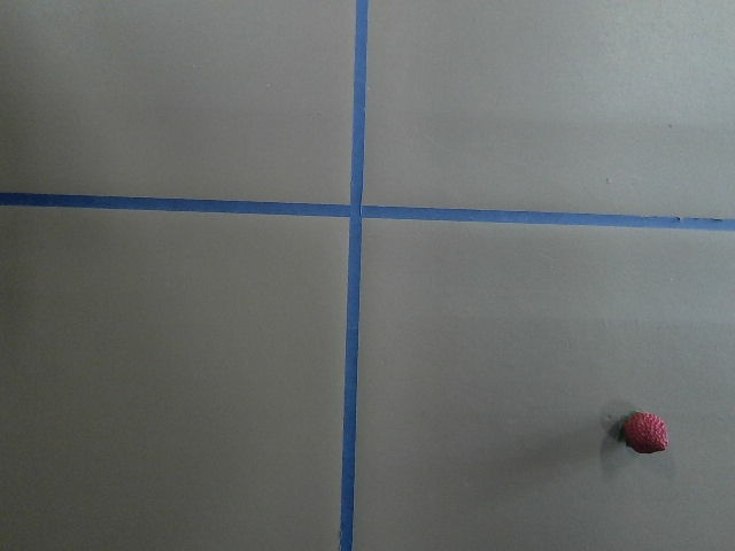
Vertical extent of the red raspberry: 34 millimetres.
